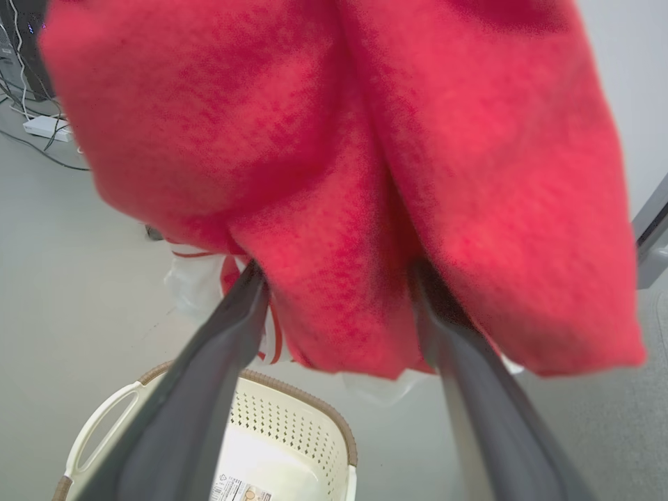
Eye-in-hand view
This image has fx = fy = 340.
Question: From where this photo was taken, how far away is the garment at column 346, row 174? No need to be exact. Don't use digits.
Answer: Eighty-two millimetres

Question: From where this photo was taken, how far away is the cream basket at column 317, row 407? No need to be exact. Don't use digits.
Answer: Four hundred fifteen millimetres

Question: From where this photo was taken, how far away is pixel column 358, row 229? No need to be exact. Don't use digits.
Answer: Eighty-five millimetres

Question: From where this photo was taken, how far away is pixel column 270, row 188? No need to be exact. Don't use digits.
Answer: Eighty-two millimetres

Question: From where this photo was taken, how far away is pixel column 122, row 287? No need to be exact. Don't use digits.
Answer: Seven hundred thirty-four millimetres

